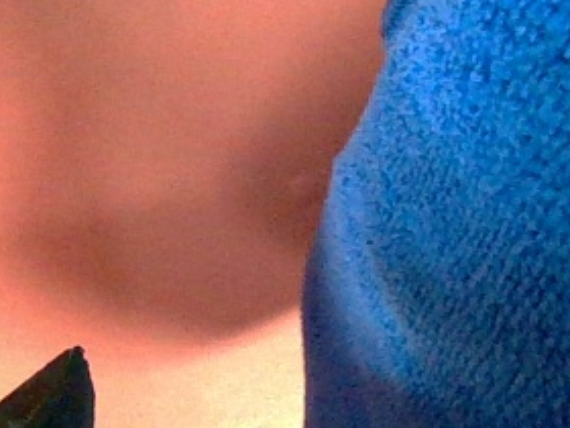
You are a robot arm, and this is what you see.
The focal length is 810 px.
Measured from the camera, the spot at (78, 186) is 23.4 cm away.
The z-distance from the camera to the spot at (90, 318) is 23.7 cm.
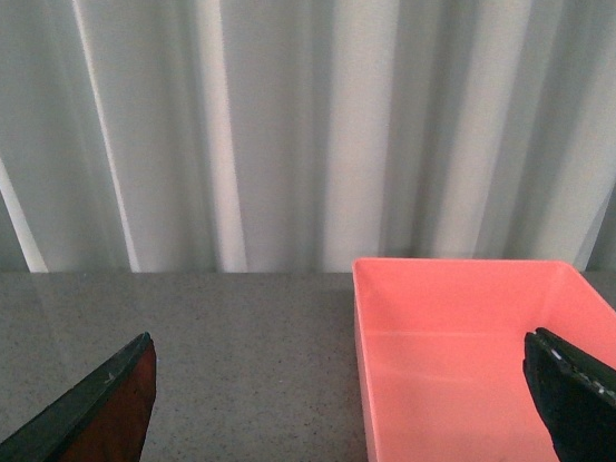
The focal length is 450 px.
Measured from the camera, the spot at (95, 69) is 51.7 cm away.
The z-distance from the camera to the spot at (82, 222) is 67.0 cm.
